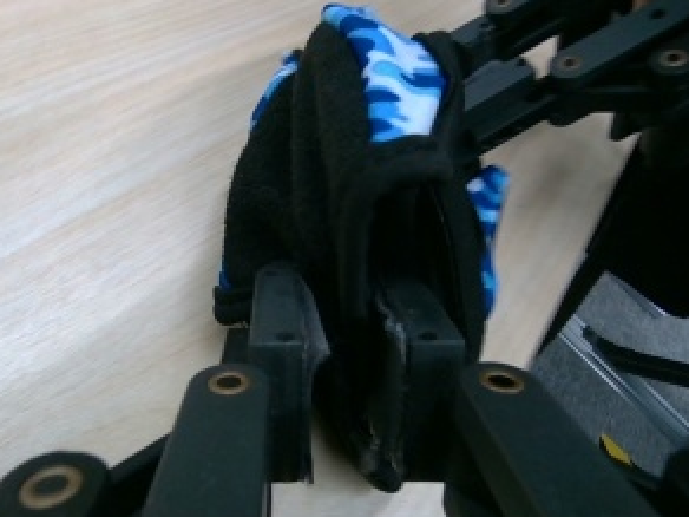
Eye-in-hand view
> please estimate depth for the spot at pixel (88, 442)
9.1 cm.
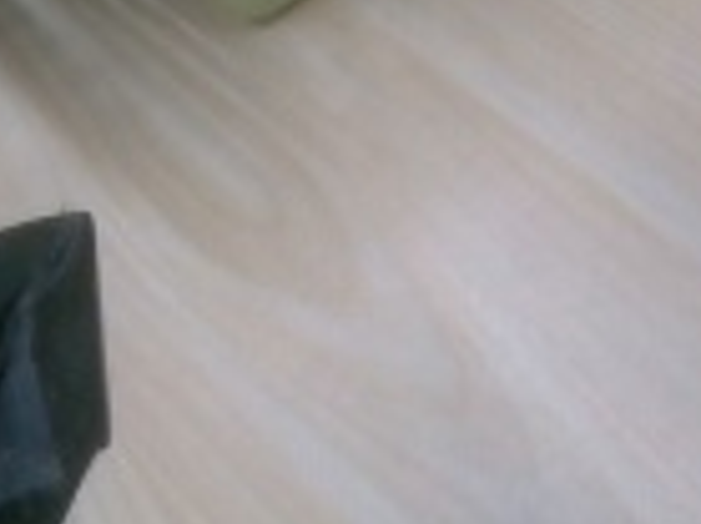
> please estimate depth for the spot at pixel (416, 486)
16.8 cm.
